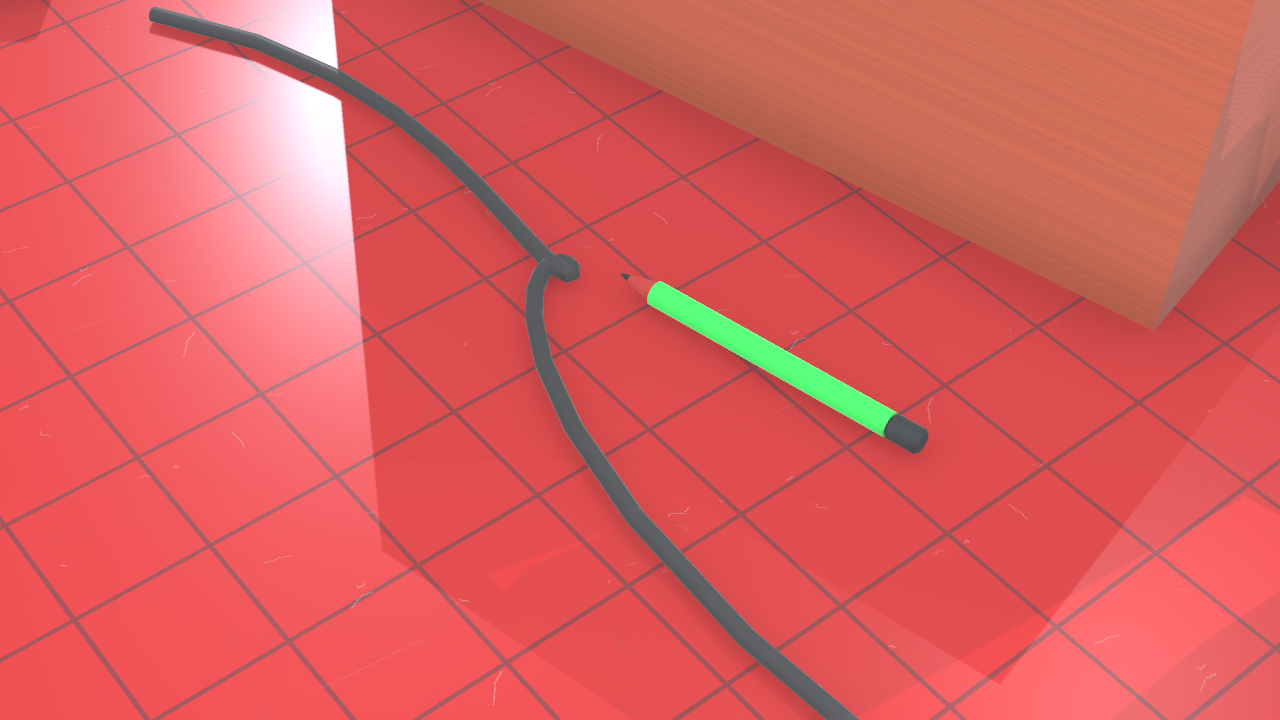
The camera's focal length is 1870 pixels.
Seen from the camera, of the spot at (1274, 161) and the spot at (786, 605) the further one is the spot at (1274, 161).
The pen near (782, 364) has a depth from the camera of 24.5 inches.
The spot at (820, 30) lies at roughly 26.3 inches from the camera.
